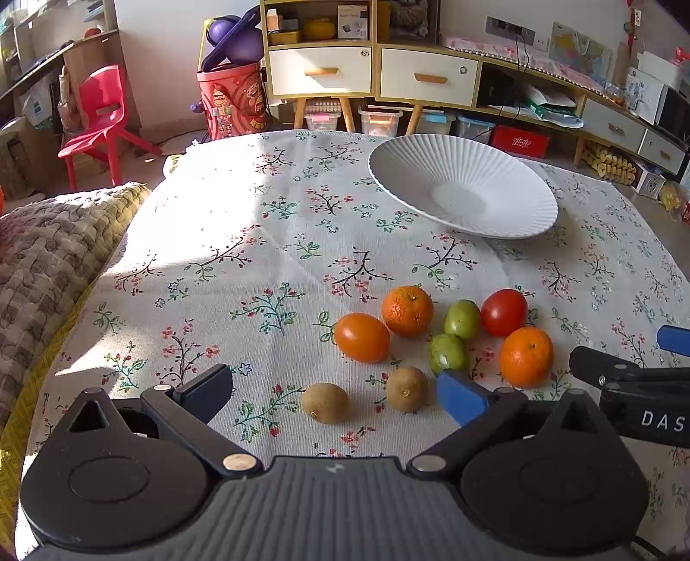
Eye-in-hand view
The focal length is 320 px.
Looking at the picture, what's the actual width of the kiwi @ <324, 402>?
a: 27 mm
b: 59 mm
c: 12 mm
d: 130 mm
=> a
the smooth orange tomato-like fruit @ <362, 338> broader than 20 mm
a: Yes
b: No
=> a
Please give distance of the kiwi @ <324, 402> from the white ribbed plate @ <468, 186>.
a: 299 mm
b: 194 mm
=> a
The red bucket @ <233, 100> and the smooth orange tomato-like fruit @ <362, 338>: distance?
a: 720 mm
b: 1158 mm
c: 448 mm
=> b
